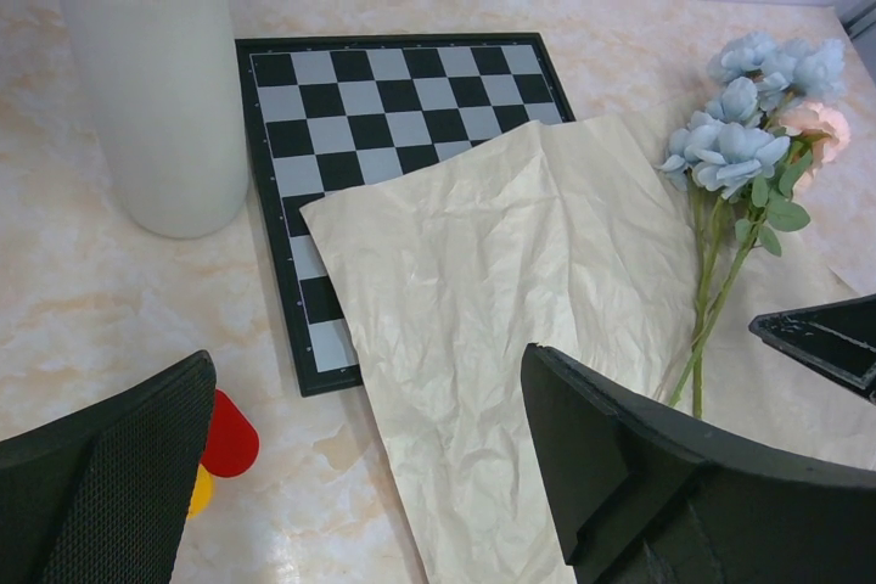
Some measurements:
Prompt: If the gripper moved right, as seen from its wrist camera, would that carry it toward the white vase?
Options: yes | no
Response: no

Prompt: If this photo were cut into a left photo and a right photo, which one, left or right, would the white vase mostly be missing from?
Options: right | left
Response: right

